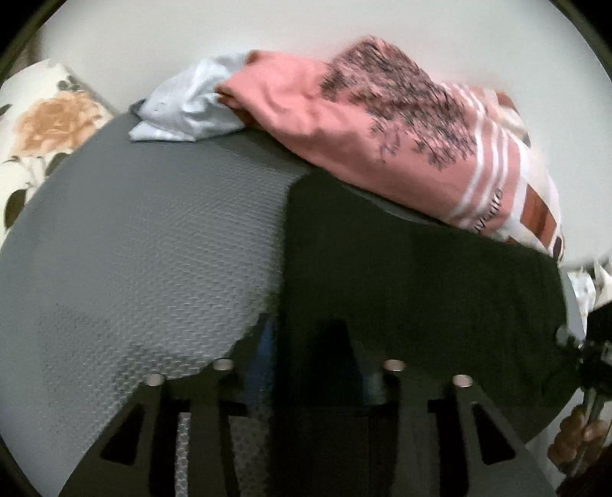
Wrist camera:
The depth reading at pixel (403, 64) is 18 centimetres.
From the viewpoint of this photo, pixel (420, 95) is 18 centimetres away.
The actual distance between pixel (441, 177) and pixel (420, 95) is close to 9 centimetres.
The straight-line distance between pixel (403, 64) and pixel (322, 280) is 25 centimetres.
